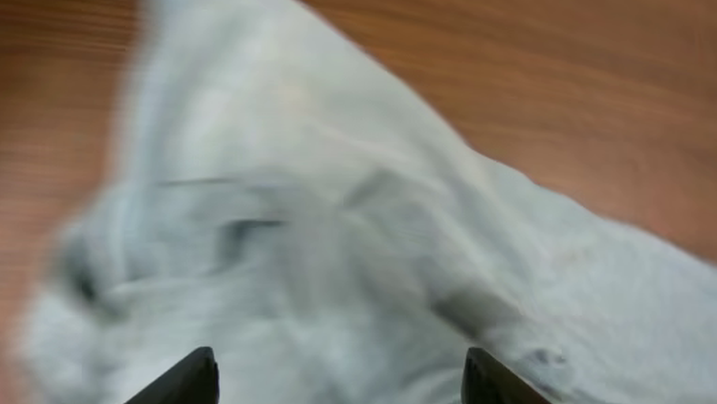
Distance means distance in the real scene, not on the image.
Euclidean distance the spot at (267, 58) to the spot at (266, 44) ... 0.006 metres
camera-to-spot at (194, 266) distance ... 0.168 metres
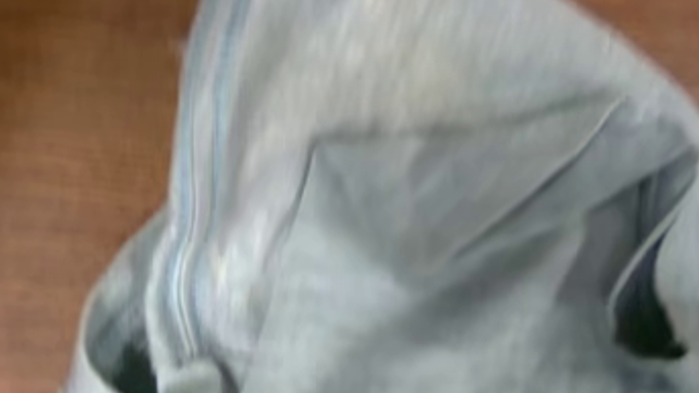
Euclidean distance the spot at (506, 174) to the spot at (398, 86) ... 0.036 metres
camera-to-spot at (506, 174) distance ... 0.173 metres
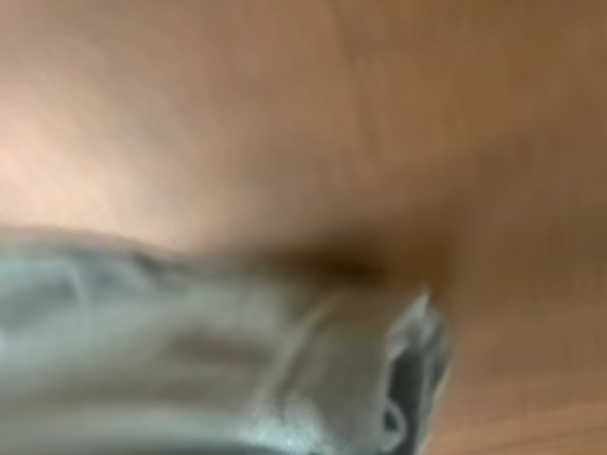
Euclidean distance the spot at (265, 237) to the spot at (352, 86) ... 0.075 metres
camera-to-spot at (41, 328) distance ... 0.348 metres
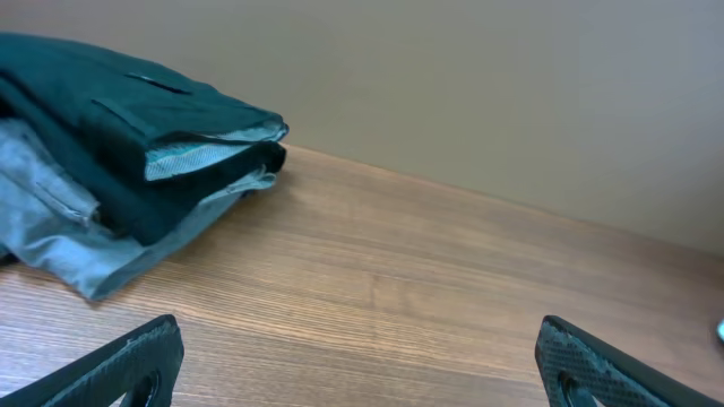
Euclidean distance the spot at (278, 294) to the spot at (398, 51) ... 0.387 metres
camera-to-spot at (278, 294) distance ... 0.325 metres
